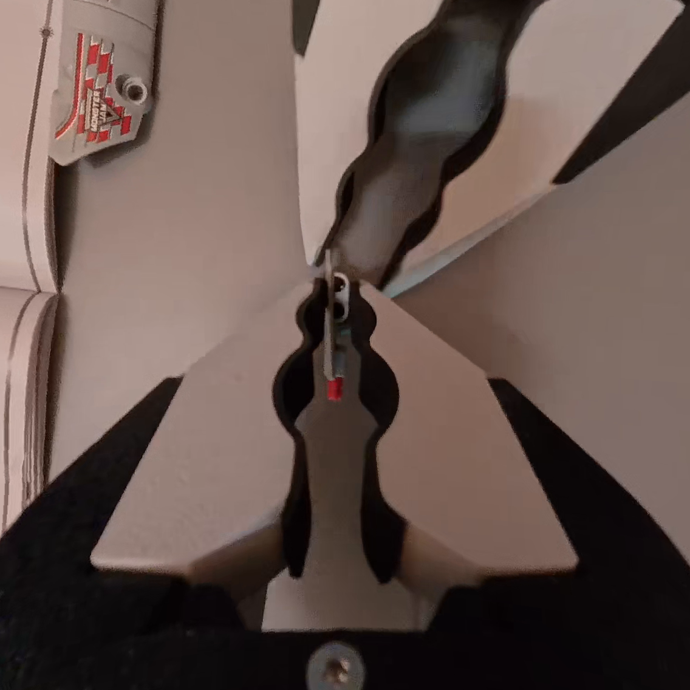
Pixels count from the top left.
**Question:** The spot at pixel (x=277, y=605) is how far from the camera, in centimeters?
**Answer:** 17.8

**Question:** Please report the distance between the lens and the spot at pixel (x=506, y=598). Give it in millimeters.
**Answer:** 62

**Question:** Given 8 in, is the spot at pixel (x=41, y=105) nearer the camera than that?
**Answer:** yep

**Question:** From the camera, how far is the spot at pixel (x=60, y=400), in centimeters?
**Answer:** 16.1

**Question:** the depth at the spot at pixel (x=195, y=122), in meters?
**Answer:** 0.158

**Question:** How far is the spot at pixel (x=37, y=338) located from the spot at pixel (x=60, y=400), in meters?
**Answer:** 0.024

